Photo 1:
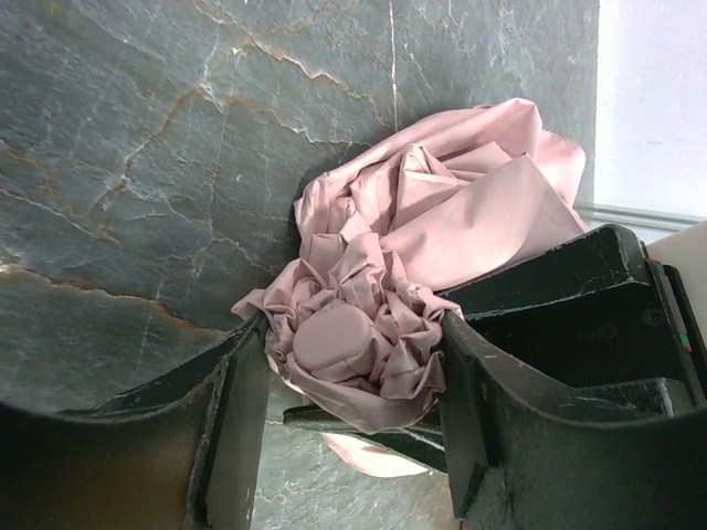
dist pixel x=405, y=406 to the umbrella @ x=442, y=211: 7.2 cm
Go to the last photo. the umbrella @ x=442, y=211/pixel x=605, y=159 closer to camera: the umbrella @ x=442, y=211
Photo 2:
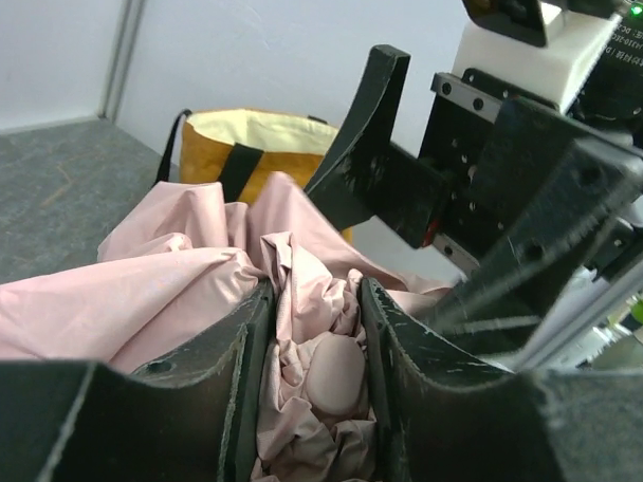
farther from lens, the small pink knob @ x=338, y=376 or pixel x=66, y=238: pixel x=66, y=238
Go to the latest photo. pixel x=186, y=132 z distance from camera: 48.9 cm
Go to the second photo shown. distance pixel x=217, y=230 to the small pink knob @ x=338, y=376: 8.7 cm
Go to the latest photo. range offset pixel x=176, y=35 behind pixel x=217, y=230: 61.1 cm
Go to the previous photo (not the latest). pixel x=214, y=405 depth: 8.3 cm
